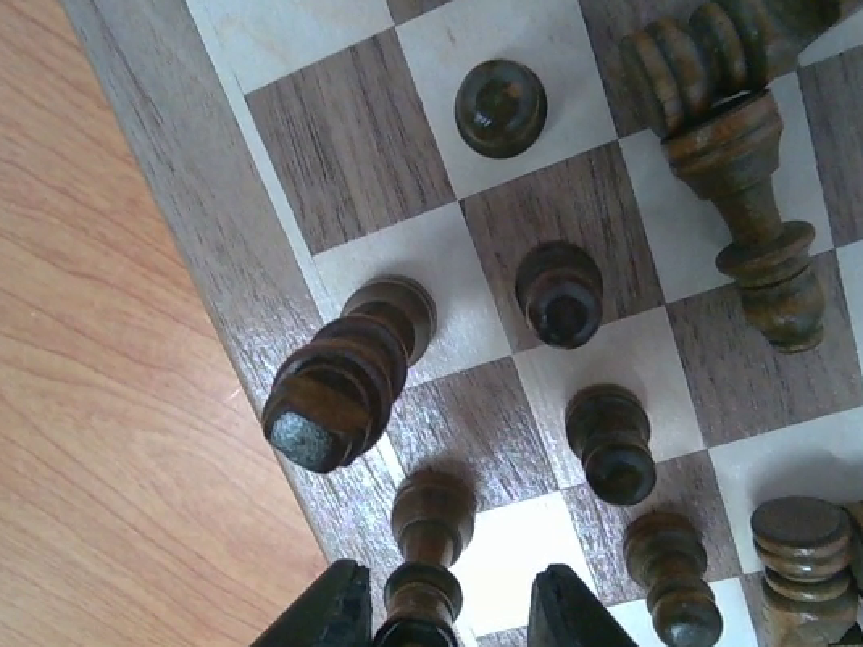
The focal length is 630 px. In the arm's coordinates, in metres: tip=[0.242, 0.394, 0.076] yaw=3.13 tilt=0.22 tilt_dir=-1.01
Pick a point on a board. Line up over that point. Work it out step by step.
Board: pixel (284, 115)
Going straight down, the gripper lands at: (457, 586)
Offset right in the image: about -0.035 m
Offset up in the image: about 0.071 m
Image right, in the arm's axes = (cos(yaw), sin(yaw)) = (cos(3.13), sin(3.13)) = (-1.000, 0.012)
Image up, in the arm's axes = (-sin(yaw), cos(yaw)) = (-0.012, -1.000)
Move = offset right * image right + offset up * image up = -0.035 * (-1.000, 0.012) + 0.071 * (-0.012, -1.000) = (0.034, -0.071) m
Goal = tip + move = (0.242, 0.394) + (0.034, -0.071) = (0.276, 0.323) m
Length of the move = sqrt(0.034^2 + (-0.071)^2) = 0.079 m
Lined up already (within 0.02 m)? 0.079 >= 0.02, so no
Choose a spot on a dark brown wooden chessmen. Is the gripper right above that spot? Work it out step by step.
Dark brown wooden chessmen: pixel (339, 383)
Going straight down, the gripper lands at: (457, 586)
Offset right in the image: about -0.012 m
Offset up in the image: about 0.036 m
Image right, in the arm's axes = (cos(yaw), sin(yaw)) = (cos(3.13), sin(3.13)) = (-1.000, 0.012)
Image up, in the arm's axes = (-sin(yaw), cos(yaw)) = (-0.012, -1.000)
Move = offset right * image right + offset up * image up = -0.012 * (-1.000, 0.012) + 0.036 * (-0.012, -1.000) = (0.012, -0.036) m
Goal = tip + move = (0.242, 0.394) + (0.012, -0.036) = (0.254, 0.358) m
Length of the move = sqrt(0.012^2 + (-0.036)^2) = 0.038 m
Lined up (within 0.02 m)? 0.038 >= 0.02, so no
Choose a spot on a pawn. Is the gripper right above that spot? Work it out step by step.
Pawn: pixel (665, 555)
Going straight down, the gripper lands at: (457, 586)
Offset right in the image: about 0.036 m
Offset up in the image: about -0.010 m (as if seen from straight overhead; perspective puts the point's pixel above the landing spot)
Image right, in the arm's axes = (cos(yaw), sin(yaw)) = (cos(3.13), sin(3.13)) = (-1.000, 0.012)
Image up, in the arm's axes = (-sin(yaw), cos(yaw)) = (-0.012, -1.000)
Move = offset right * image right + offset up * image up = 0.036 * (-1.000, 0.012) + (-0.010) * (-0.012, -1.000) = (-0.036, 0.010) m
Goal = tip + move = (0.242, 0.394) + (-0.036, 0.010) = (0.206, 0.404) m
Length of the move = sqrt((-0.036)^2 + 0.010^2) = 0.037 m
Lined up (within 0.02 m)? 0.037 >= 0.02, so no
